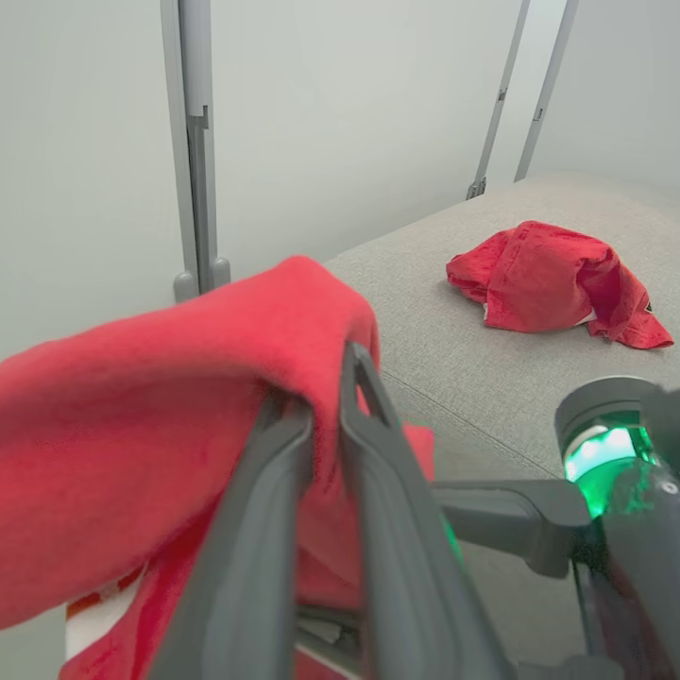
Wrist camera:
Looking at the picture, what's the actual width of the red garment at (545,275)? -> 10.1 cm
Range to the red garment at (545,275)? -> 43.8 cm
